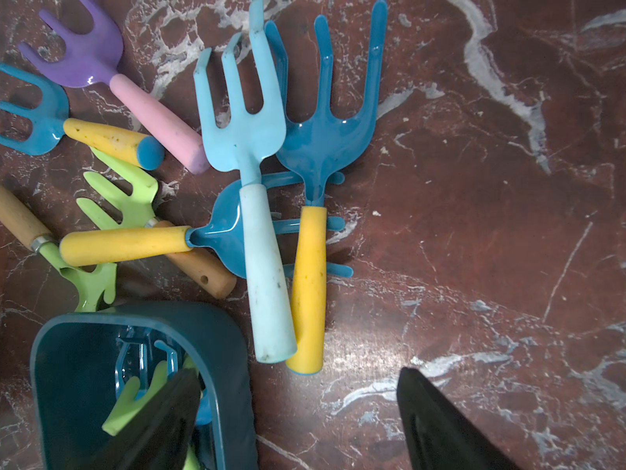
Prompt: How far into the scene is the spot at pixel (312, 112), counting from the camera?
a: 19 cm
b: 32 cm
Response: a

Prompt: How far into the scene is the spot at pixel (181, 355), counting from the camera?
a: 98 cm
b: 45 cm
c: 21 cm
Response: c

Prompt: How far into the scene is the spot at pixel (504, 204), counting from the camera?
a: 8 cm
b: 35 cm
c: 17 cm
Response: c

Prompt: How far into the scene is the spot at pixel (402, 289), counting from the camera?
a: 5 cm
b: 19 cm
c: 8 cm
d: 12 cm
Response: b

